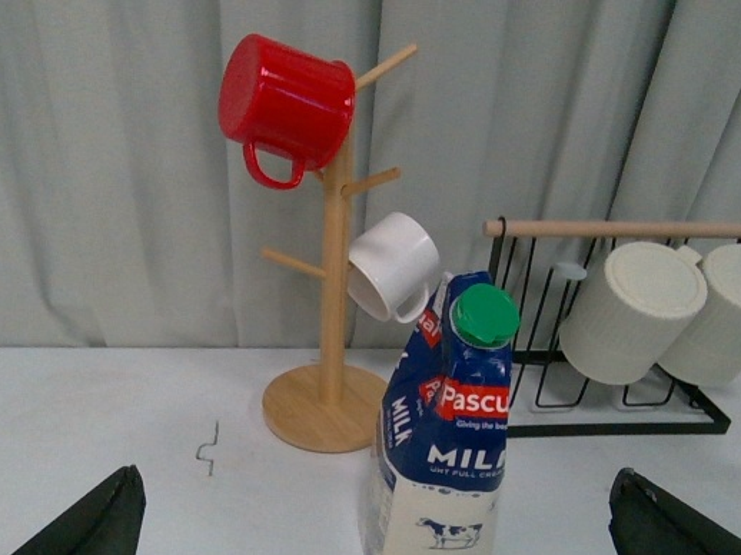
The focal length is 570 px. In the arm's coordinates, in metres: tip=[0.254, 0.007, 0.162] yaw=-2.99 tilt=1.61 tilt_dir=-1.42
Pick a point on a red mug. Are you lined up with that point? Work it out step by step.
Red mug: pixel (288, 99)
Spot straight below the gripper: below the picture
Gap right in the picture ≈ -0.025 m
Gap up in the picture ≈ 0.301 m
Picture right, in the arm's axes = (cos(yaw), sin(yaw)) = (cos(-2.99), sin(-2.99)) = (-0.989, -0.151)
Picture up, in the arm's axes = (-sin(yaw), cos(yaw)) = (0.151, -0.989)
Move = gap right × picture right + gap up × picture up = -0.025 × (-0.989, -0.151) + 0.301 × (0.151, -0.989) = (0.070, -0.294) m
Target = tip + move = (0.254, 0.007) + (0.070, -0.294) = (0.324, -0.287) m
Length of the move = √(0.070² + (-0.294)²) = 0.302 m
Lined up (within 0.02 m)? 0.302 ≥ 0.02, so no
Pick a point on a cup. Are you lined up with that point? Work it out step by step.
Cup: pixel (395, 256)
Spot straight below the gripper: below the picture
Gap right in the picture ≈ 0.061 m
Gap up in the picture ≈ 0.365 m
Picture right, in the arm's axes = (cos(yaw), sin(yaw)) = (cos(-2.99), sin(-2.99)) = (-0.989, -0.151)
Picture up, in the arm's axes = (-sin(yaw), cos(yaw)) = (0.151, -0.989)
Move = gap right × picture right + gap up × picture up = 0.061 × (-0.989, -0.151) + 0.365 × (0.151, -0.989) = (-0.005, -0.370) m
Target = tip + move = (0.254, 0.007) + (-0.005, -0.370) = (0.249, -0.363) m
Length of the move = √((-0.005)² + (-0.370)²) = 0.370 m
Lined up (within 0.02 m)? 0.370 ≥ 0.02, so no
